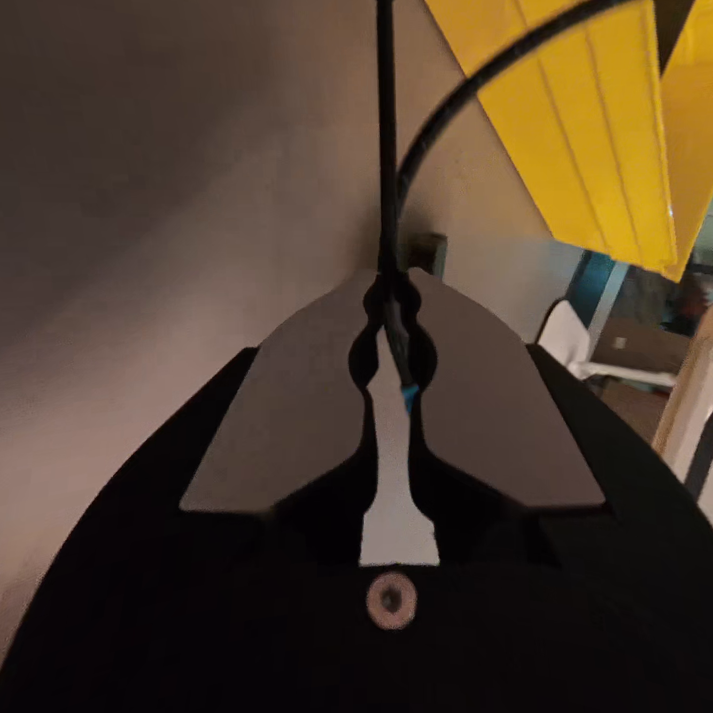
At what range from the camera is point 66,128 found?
4.86 inches

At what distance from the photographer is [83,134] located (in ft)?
0.41

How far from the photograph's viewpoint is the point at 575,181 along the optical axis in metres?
0.25

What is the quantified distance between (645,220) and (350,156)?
0.20 m

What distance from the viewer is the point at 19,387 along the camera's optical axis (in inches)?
5.67

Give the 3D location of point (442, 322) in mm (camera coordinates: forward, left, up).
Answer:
(101, -21, 9)

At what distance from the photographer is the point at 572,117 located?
0.20m

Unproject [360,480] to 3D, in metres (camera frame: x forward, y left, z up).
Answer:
(0.076, -0.002, -0.020)

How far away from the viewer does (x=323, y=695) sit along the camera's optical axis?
1.92 inches

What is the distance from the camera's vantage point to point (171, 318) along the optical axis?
0.17 m

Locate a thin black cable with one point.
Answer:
(387, 76)

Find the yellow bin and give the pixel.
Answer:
(579, 65)

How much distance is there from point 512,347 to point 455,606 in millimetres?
56

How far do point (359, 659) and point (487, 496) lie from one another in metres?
0.03

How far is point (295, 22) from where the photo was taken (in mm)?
149

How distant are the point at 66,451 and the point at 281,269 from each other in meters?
0.10
